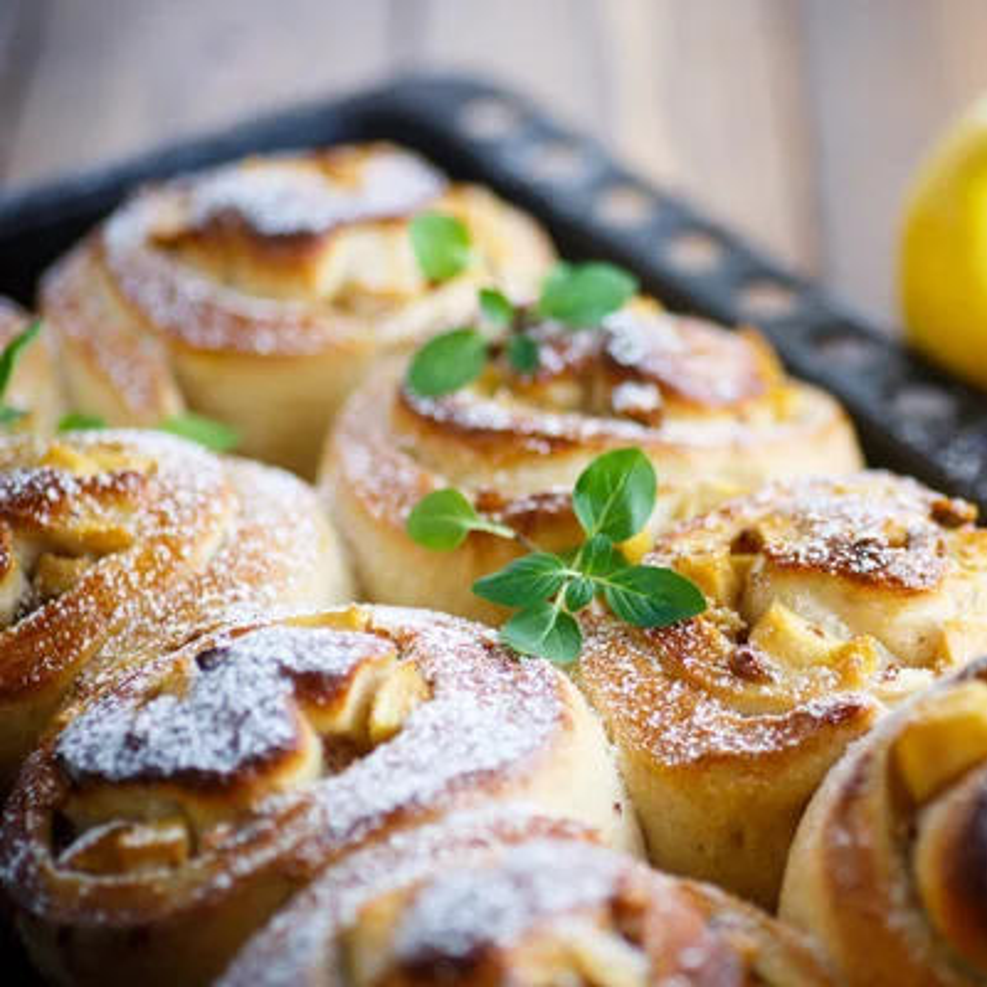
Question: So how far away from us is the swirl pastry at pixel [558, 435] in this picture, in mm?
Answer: The swirl pastry at pixel [558, 435] sits about 405 mm away.

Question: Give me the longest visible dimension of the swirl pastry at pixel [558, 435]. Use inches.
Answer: I'd guess 3.2 in.

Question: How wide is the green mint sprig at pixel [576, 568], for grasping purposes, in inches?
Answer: The green mint sprig at pixel [576, 568]: about 1.2 in.

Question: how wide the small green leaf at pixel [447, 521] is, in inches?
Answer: Around 0.4 in across.

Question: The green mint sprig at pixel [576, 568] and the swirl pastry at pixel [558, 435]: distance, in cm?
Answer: Looks like 3.6 cm.

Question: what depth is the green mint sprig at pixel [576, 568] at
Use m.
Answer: Estimated at 0.375 m.

